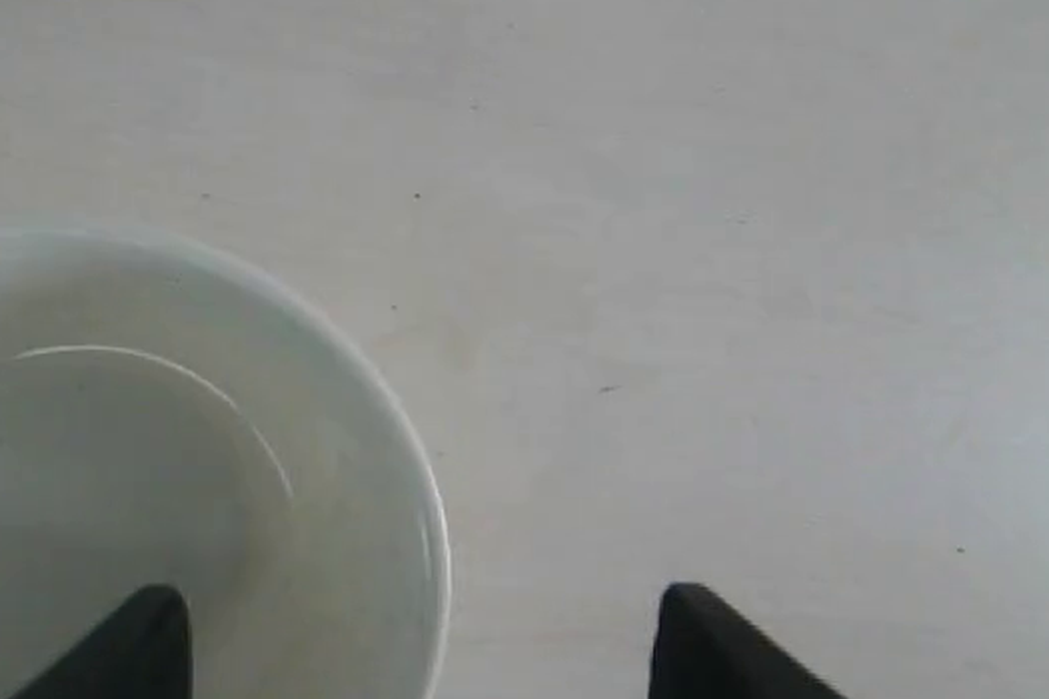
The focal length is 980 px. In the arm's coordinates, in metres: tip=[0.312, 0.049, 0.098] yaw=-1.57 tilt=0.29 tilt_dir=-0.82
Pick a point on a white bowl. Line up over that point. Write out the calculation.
White bowl: pixel (58, 418)
Going straight down, the gripper lands at: (331, 469)
Error right in the image ≈ -0.055 m
Error up in the image ≈ 0.011 m
Image right, in the arm's axes = (cos(yaw), sin(yaw)) = (cos(-1.57), sin(-1.57)) = (0.001, -1.000)
Image up, in the arm's axes = (-sin(yaw), cos(yaw)) = (1.000, 0.001)
Move = error right × image right + error up × image up = -0.055 × (0.001, -1.000) + 0.011 × (1.000, 0.001) = (0.011, 0.055) m
Goal = tip + move = (0.312, 0.049) + (0.011, 0.055) = (0.323, 0.104) m
Length of the move = √(0.011² + 0.055²) = 0.056 m
Already lined up (within 0.02 m)? 0.056 ≥ 0.02, so no
